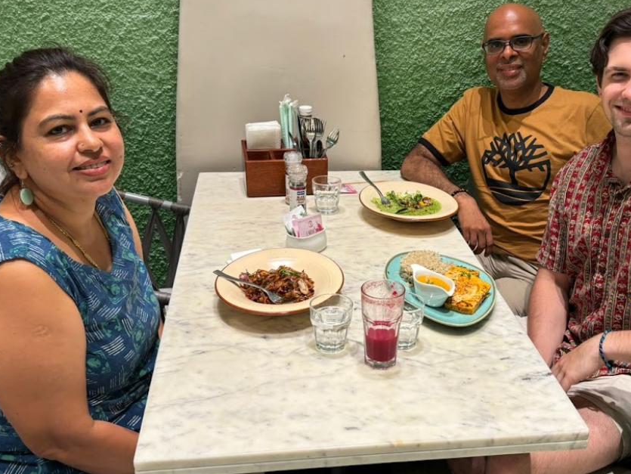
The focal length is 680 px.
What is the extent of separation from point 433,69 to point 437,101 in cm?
13

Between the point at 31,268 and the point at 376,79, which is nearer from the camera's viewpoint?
the point at 31,268

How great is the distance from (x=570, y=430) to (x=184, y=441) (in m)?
0.63

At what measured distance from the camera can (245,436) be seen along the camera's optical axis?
1.10 m

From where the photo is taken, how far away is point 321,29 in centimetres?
249

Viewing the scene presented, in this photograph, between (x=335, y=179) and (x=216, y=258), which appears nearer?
(x=216, y=258)

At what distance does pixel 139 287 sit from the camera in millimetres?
1526

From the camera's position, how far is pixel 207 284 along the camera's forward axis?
162 centimetres

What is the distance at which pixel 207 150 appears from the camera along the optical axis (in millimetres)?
2596

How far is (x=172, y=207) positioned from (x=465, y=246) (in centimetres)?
103

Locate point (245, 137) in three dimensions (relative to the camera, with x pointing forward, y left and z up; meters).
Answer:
(2.45, 0.24, 0.35)

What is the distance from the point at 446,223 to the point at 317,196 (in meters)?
0.40

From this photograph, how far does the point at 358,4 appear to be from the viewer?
8.08 feet

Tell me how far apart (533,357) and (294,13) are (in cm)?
163

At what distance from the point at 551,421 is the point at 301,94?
174 centimetres

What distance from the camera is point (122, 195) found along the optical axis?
2.25m

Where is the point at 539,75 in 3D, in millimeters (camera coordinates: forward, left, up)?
(2281, -771, 555)

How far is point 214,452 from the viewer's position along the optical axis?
107cm

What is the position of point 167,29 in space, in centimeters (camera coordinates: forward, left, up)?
(254, 54, 76)

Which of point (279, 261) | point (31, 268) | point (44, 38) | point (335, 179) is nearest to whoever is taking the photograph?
point (31, 268)

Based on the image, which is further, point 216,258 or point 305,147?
point 305,147

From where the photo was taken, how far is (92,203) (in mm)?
1400

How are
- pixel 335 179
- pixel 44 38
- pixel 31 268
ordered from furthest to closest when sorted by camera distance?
pixel 44 38, pixel 335 179, pixel 31 268
